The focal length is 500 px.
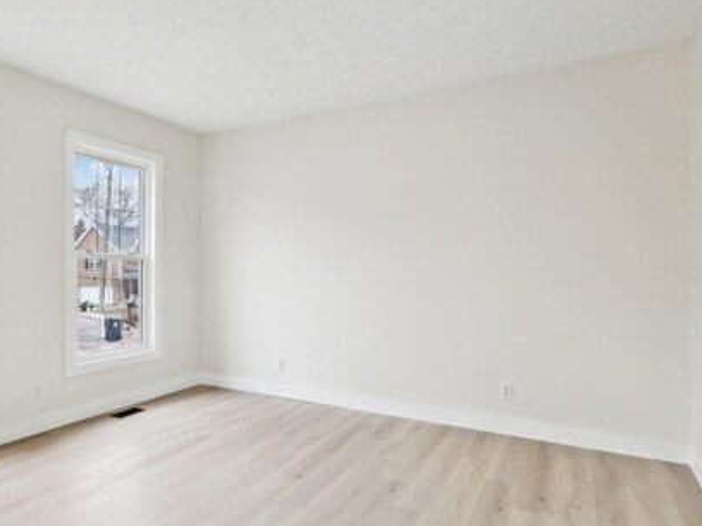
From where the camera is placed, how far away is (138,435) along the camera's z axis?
11.4 ft

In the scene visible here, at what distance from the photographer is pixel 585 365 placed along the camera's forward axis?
3.72 m

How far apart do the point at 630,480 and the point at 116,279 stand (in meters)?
4.03

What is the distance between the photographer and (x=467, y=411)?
4043mm

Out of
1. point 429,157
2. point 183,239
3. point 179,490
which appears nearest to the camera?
point 179,490

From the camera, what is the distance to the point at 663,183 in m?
3.53

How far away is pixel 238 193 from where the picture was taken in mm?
4985

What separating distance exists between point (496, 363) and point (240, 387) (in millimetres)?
2465

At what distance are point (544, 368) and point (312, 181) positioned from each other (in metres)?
2.46

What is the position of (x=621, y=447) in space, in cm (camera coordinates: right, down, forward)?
(177, 123, 362)

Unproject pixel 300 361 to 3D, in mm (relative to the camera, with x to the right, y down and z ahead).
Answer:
(-501, 936, 4690)

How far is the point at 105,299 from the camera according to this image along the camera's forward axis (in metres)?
4.14

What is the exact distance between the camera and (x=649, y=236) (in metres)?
3.56

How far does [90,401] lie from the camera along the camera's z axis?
3.83 meters

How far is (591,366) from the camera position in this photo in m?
3.71

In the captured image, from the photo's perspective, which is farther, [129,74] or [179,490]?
[129,74]

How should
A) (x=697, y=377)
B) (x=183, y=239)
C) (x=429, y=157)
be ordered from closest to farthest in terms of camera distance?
(x=697, y=377), (x=429, y=157), (x=183, y=239)

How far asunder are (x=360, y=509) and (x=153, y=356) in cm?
273

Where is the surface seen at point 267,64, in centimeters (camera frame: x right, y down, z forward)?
(-60, -140, 345)

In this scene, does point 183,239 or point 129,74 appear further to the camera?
point 183,239

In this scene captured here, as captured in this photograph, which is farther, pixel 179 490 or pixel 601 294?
pixel 601 294

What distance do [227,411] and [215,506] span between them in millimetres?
1705

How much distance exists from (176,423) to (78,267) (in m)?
1.50
